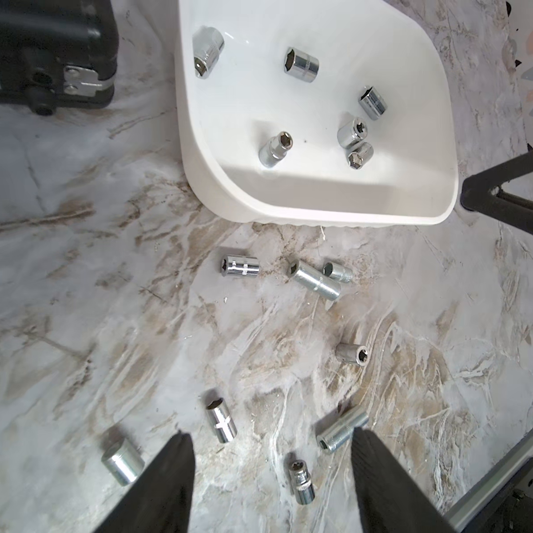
[request] Do you know how far the fingertips are from the short socket at (221, 420)?
[reply] 0.12 m.
[request] To center the gripper's aim on the small socket at (360, 156), which vertical direction in the camera picture?
[reply] Up.
[request] Distance from the end of the fingers to the cylindrical chrome socket at (304, 274), please.
[reply] 0.16 m.
[request] Check whether the long socket at (337, 434) sits less than 0.4 m away from the jaw tips. Reply YES or NO.
[reply] YES.
[request] Forward gap along the gripper's axis between gripper tips and the small socket at (360, 156)?
[reply] 0.24 m.
